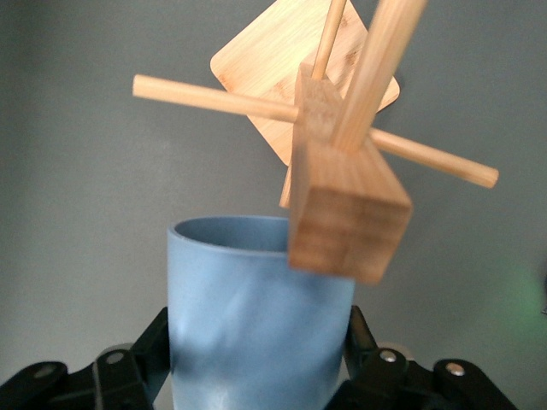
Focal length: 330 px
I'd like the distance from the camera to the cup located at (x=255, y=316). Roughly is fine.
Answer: about 11 centimeters
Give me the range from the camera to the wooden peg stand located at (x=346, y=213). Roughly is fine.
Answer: about 8 centimeters
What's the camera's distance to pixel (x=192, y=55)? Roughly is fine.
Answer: about 38 centimeters
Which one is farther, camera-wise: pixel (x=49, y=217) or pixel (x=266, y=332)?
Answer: pixel (x=49, y=217)
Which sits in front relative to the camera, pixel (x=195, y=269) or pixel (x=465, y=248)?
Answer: pixel (x=195, y=269)
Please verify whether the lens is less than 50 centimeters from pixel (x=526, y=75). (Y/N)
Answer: Y
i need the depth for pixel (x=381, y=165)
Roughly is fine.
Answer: about 9 centimeters
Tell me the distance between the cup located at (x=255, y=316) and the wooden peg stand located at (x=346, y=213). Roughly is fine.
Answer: about 5 centimeters
